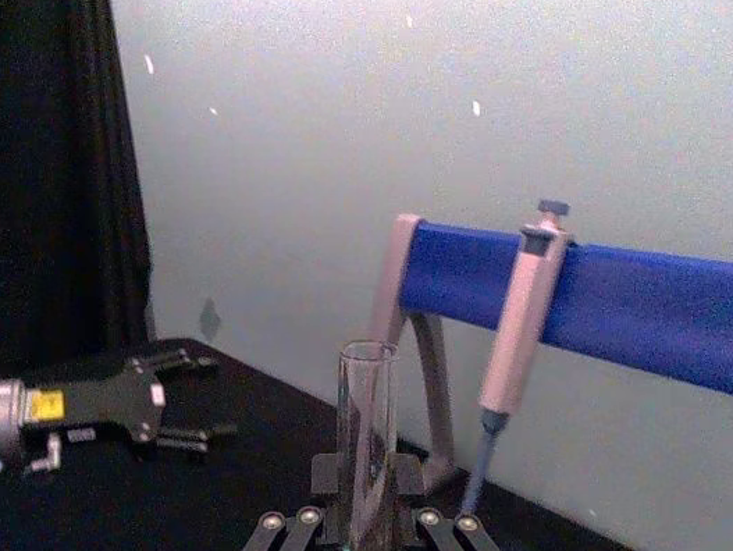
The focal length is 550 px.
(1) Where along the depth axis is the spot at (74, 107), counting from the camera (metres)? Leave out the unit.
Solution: 0.943
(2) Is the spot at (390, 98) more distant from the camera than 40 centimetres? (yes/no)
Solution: yes
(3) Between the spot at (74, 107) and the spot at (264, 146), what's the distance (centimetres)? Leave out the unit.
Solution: 44.8
